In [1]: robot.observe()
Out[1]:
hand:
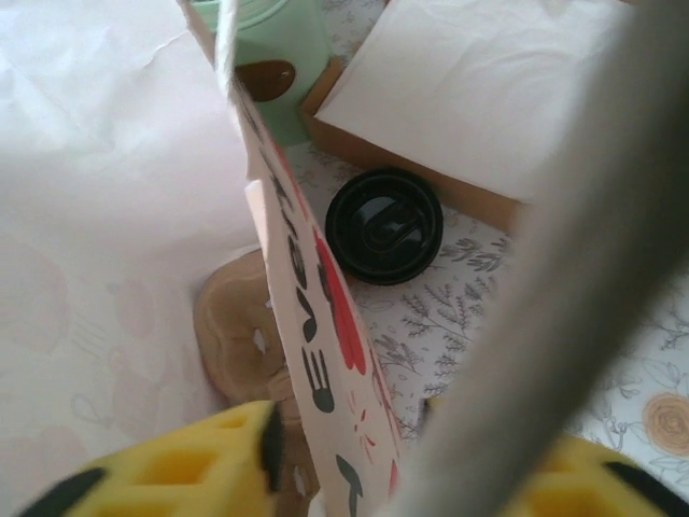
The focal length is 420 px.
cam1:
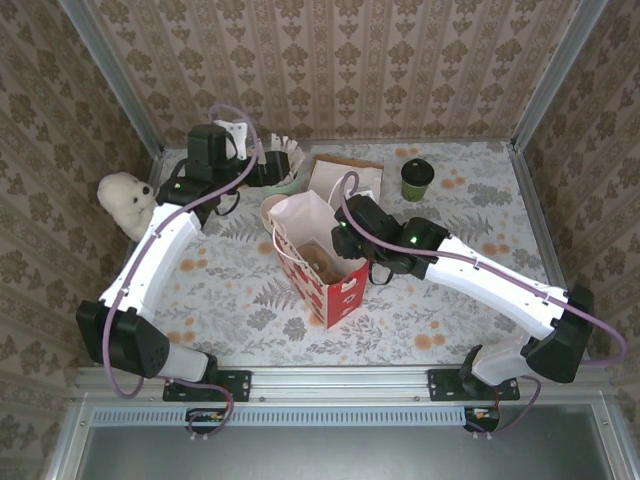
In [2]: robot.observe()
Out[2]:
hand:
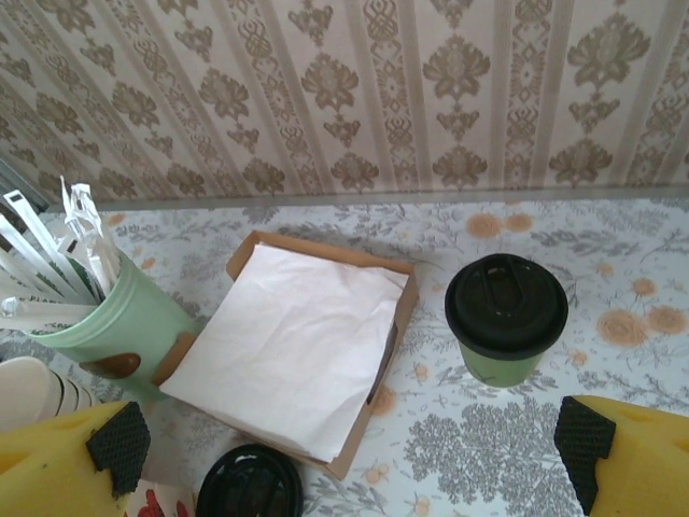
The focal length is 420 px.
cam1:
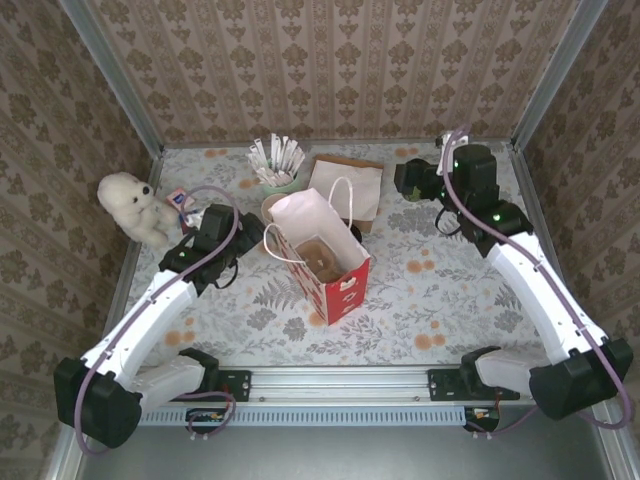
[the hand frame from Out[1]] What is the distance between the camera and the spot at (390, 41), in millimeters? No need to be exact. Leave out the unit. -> 363
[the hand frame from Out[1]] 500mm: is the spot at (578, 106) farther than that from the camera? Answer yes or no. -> no
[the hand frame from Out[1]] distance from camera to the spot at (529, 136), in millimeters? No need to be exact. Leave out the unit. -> 307
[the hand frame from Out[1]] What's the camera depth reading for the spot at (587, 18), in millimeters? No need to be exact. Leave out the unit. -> 329
